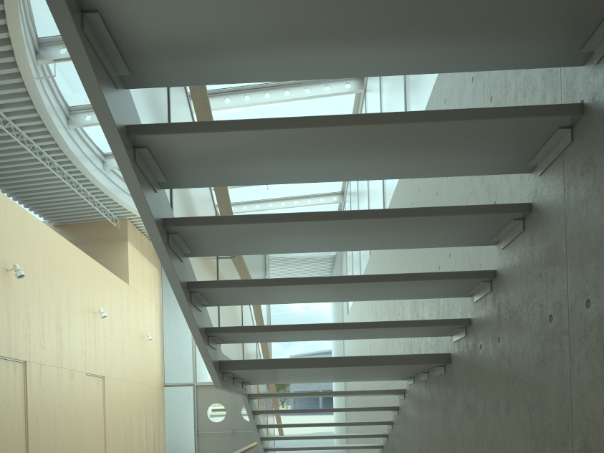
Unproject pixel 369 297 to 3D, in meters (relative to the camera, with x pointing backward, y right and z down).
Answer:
(-3.40, 0.37, 0.38)

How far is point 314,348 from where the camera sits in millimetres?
15614

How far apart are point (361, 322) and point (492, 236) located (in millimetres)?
898

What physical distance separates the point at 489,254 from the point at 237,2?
1858 millimetres

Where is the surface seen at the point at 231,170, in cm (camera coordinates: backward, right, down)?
(-253, -28, -20)

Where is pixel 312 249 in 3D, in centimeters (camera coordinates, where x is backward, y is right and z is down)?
(-304, 5, 11)

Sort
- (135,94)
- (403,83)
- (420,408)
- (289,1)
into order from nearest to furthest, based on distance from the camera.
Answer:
(289,1)
(135,94)
(420,408)
(403,83)

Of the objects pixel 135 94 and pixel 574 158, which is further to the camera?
pixel 135 94

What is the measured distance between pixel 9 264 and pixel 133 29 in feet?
22.4

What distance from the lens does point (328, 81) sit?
10055mm

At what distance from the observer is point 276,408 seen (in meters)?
8.63

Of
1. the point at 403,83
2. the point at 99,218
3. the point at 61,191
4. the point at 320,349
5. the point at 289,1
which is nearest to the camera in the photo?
the point at 289,1

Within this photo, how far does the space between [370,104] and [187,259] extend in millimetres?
6638

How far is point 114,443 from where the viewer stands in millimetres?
10938

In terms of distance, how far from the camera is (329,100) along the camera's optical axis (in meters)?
10.7

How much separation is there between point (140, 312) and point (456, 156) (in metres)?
12.2

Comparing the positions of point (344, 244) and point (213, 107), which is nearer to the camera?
point (344, 244)

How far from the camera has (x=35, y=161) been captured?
10.3 metres

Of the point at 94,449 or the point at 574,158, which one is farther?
the point at 94,449

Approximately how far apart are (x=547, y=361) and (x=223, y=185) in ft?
4.84

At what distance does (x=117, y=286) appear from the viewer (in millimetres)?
12337

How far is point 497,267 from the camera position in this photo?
119 inches

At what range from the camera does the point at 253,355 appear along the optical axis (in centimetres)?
676
